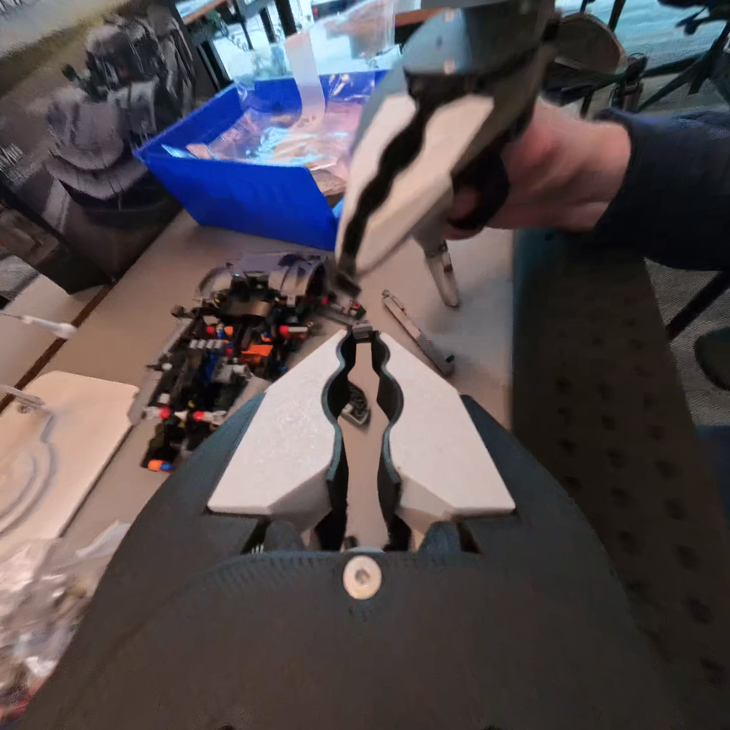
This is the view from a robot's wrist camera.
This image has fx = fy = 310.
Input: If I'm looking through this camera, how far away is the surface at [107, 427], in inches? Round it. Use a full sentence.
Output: The camera is separated from the surface at [107, 427] by 11 inches.
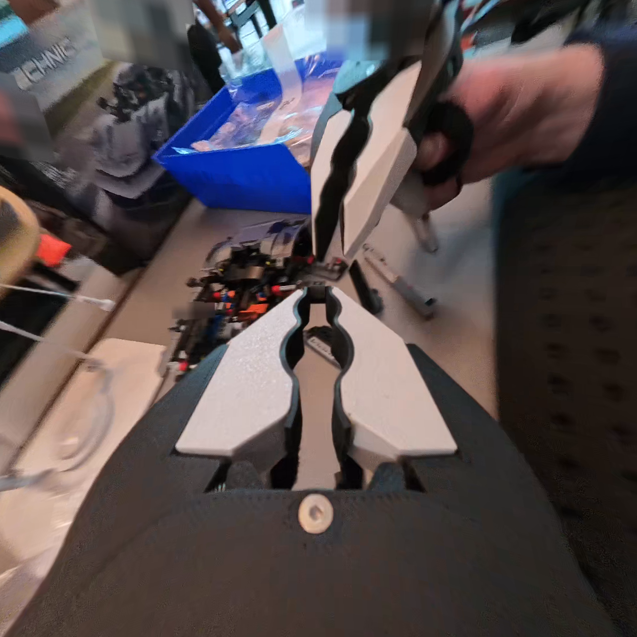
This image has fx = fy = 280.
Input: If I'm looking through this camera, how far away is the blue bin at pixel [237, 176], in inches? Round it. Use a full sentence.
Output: The camera is separated from the blue bin at pixel [237, 176] by 14 inches.
